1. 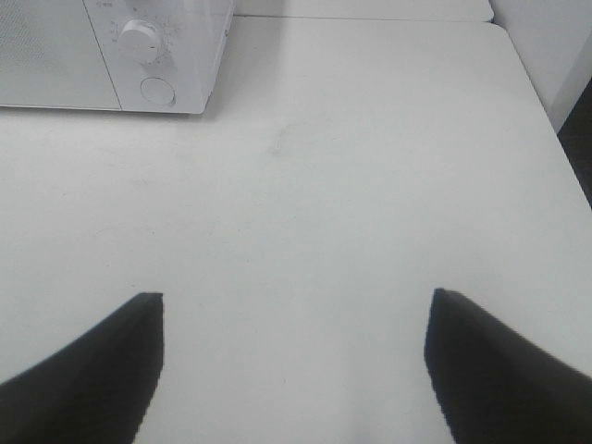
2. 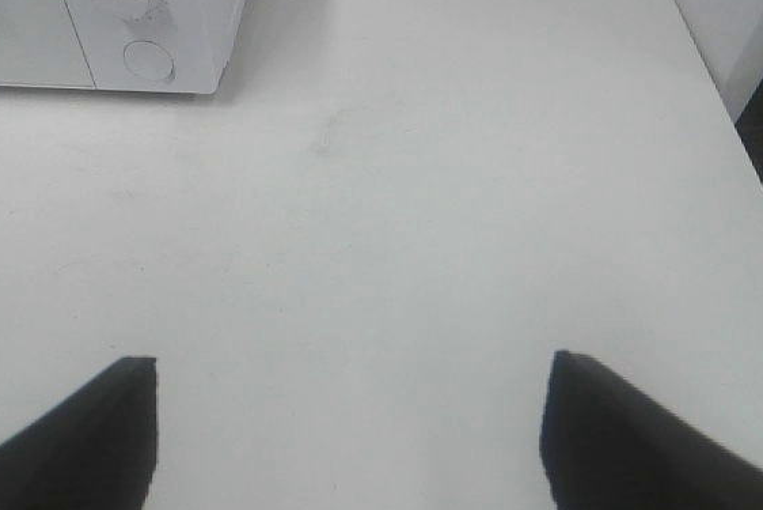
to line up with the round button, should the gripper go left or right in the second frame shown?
left
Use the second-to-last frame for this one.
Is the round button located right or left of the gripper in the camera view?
left
